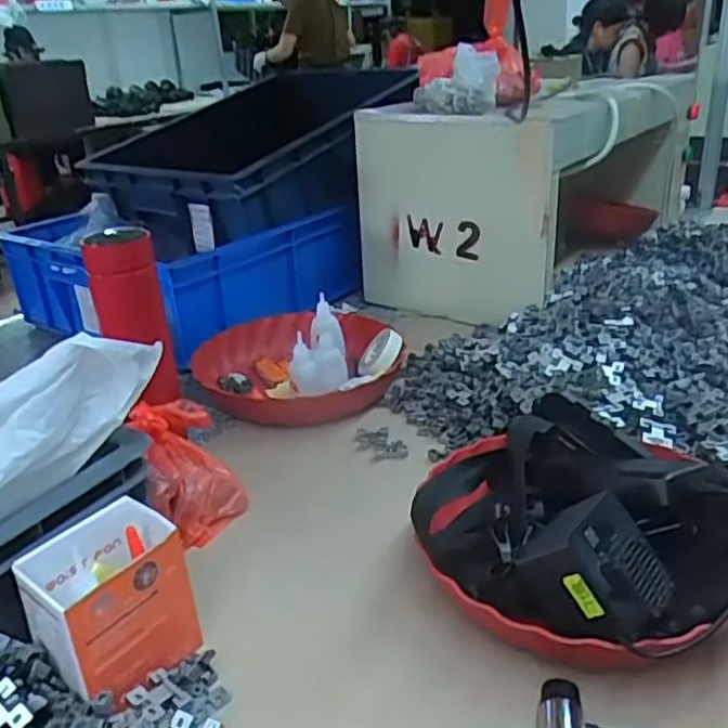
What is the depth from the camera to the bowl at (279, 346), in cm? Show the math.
Opposite edges: (192, 377), (406, 347)
Physical size across the view ≈ 24.8 cm
Apparent size = √((406 - 192)² + (377 - 347)²) = 216 px
Focal length ≈ 720 px
Distance = focal length · physical size / apparent size = 720 · 24.8 / 216 = 82.7 cm
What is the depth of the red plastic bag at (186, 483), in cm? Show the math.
Opposite edges: (140, 402), (207, 544)
Physical size across the view ≈ 13.6 cm
Apparent size = √((207 - 140)² + (544 - 402)²) = 157 px
Distance = focal length · physical size / apparent size = 720 · 13.6 / 157 = 62.4 cm
